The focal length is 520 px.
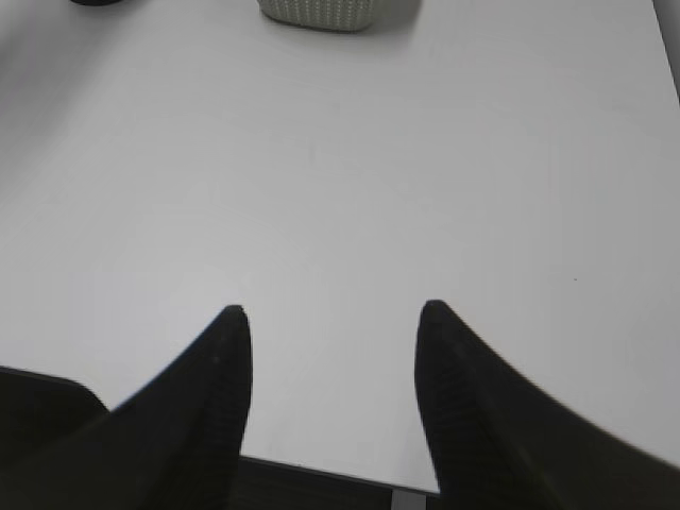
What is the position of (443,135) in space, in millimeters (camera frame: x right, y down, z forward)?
(86, -85, 443)

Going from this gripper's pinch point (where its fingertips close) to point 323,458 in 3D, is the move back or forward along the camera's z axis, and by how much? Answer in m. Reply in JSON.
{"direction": "forward", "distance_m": 0.180}

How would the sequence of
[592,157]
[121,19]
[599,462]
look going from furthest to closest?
1. [121,19]
2. [592,157]
3. [599,462]

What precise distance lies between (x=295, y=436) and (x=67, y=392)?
0.454ft

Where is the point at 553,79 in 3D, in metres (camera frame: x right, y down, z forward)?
(0.196, -0.145, 0.488)

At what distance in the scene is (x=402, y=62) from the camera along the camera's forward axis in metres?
0.49

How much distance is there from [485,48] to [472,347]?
0.47 m

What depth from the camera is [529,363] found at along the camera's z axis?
0.34 m

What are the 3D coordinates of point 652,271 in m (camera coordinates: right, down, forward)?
(0.225, 0.026, 0.381)

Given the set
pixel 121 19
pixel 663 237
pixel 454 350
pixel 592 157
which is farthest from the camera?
pixel 121 19

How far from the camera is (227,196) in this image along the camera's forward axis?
0.40m

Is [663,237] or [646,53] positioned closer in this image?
[663,237]

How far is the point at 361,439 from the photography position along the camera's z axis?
0.31 m

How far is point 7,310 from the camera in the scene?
13.36 inches

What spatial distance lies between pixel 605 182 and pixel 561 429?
40.2 centimetres

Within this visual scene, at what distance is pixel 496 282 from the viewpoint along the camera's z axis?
14.53 inches

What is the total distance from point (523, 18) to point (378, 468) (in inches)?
17.86

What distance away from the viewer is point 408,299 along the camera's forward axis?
35.8cm

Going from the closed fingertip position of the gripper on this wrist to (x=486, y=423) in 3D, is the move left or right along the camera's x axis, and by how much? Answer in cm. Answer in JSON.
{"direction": "right", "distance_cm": 2.2}

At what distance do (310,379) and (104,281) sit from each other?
0.509 feet

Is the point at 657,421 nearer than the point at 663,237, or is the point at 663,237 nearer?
the point at 657,421

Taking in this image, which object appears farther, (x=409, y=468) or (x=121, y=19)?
(x=121, y=19)

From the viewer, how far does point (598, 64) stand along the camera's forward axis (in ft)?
1.65

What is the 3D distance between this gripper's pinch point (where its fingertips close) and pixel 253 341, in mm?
226

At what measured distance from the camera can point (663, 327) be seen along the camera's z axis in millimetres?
357

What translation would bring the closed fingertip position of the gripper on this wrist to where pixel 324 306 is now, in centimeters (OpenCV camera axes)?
(-1.1, 2.3, 23.1)

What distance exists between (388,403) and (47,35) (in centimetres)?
44.5
